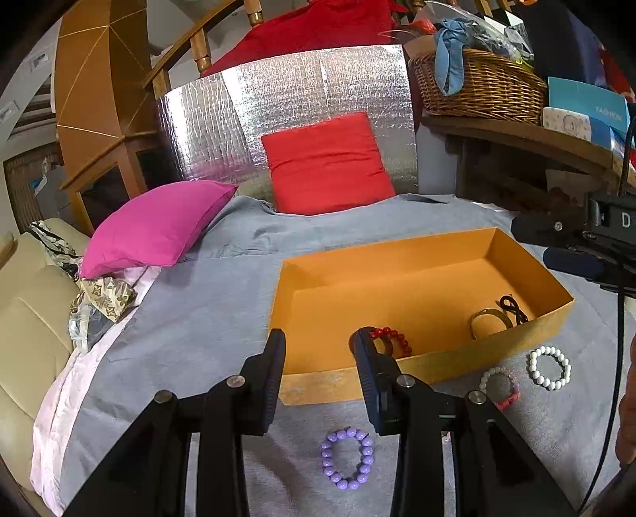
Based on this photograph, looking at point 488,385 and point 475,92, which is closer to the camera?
point 488,385

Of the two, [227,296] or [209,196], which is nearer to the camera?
[227,296]

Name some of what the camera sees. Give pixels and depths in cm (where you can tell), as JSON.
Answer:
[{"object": "magenta pillow", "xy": [159, 227], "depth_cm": 40.5}, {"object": "open orange box", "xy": [417, 374]}, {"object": "silver foil panel", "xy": [286, 107], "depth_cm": 76.0}, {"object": "beige sofa", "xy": [31, 318]}, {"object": "white bead bracelet", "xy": [549, 367]}, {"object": "wicker basket", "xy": [481, 88]}]

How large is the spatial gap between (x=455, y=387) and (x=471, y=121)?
28.90 inches

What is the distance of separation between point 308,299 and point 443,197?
1.747 feet

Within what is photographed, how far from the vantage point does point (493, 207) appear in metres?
0.533

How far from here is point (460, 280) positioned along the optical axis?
12.91 inches

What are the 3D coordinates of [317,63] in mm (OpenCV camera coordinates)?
(-2, -780, 661)

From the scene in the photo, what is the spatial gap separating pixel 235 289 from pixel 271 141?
0.636m

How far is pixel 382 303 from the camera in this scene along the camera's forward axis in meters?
0.327

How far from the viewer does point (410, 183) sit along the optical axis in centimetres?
96.0

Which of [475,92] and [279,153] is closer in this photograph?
[475,92]

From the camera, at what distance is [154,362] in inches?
11.97

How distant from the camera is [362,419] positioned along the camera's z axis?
20.4 cm

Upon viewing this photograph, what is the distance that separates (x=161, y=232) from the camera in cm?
39.7

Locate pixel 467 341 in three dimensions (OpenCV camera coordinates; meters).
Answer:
(0.175, 0.081, 0.238)

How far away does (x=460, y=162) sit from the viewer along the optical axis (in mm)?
895

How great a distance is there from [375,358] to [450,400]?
3.5 cm
